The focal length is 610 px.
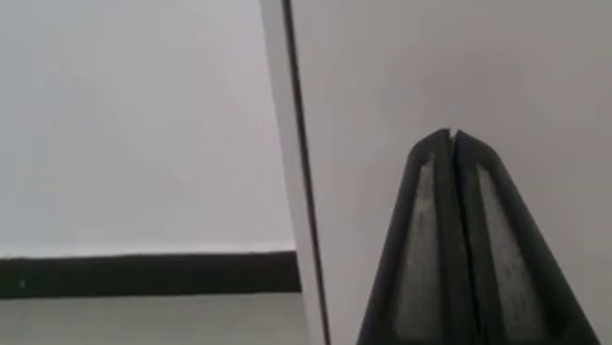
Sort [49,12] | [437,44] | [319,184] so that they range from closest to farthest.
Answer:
[437,44], [319,184], [49,12]

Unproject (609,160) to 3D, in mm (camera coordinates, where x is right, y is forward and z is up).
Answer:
(174, 329, 7)

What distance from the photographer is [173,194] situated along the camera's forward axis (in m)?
0.780

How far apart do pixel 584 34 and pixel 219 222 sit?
58.9 cm

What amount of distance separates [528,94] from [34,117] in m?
0.587

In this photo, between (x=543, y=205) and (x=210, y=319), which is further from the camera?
(x=210, y=319)

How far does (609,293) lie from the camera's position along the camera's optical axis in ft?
1.322

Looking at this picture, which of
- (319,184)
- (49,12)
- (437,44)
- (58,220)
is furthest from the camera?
(58,220)

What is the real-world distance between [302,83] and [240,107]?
0.393m

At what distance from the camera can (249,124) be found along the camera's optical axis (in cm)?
70.5

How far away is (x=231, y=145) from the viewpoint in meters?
0.727

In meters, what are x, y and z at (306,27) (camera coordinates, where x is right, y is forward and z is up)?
(0.001, 0.286, 0.067)

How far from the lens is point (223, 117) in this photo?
0.703 metres

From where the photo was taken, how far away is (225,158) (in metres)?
0.739

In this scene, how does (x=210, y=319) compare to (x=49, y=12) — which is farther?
(x=210, y=319)

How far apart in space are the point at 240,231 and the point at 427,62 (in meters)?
0.548

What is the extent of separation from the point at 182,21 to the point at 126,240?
1.082 ft

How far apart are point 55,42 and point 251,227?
12.10 inches

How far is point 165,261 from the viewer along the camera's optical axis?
84.2cm

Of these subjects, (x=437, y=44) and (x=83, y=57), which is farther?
(x=83, y=57)

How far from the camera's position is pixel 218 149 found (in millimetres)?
730

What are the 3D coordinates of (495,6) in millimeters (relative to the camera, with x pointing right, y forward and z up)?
(88, 276, 77)

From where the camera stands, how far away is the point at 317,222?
365 millimetres
